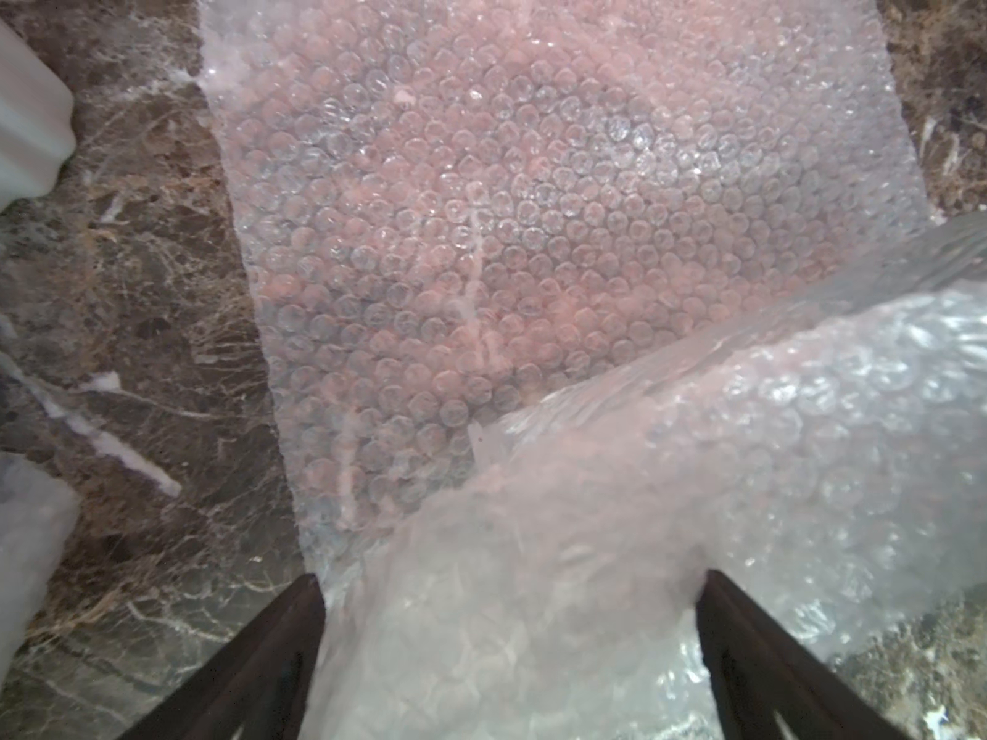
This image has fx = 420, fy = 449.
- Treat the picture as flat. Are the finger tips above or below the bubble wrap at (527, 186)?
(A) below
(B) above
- (A)
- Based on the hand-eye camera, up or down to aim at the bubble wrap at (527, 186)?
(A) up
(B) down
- (A)
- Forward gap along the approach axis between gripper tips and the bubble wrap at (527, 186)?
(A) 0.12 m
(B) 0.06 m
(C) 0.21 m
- (A)
